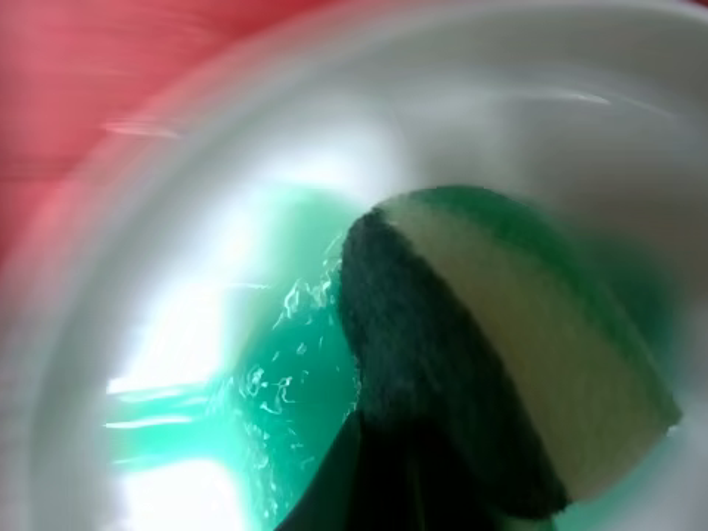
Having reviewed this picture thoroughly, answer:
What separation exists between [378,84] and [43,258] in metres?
0.066

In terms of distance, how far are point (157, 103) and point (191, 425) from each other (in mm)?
61

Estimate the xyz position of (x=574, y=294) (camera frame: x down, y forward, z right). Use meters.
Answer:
(0.006, 0.099, 0.047)

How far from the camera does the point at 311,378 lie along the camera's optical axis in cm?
9.8

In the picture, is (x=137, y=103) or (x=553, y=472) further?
(x=553, y=472)

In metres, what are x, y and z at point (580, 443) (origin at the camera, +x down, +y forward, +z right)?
(0.043, 0.110, 0.054)

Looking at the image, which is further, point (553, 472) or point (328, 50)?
point (553, 472)

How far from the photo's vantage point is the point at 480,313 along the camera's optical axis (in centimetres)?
9.5

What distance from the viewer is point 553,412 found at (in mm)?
105

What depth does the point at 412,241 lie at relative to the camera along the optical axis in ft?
0.298

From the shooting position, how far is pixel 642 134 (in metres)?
0.090

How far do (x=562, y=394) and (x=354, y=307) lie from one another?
0.170 ft

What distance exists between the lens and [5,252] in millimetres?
88

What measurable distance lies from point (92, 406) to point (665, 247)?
121mm

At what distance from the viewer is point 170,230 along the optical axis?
0.288ft

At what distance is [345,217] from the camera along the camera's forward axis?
0.091 metres

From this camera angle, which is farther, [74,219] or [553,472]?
[553,472]

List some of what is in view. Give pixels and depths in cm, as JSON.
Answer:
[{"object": "sponge", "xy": [509, 354], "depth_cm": 9.8}]
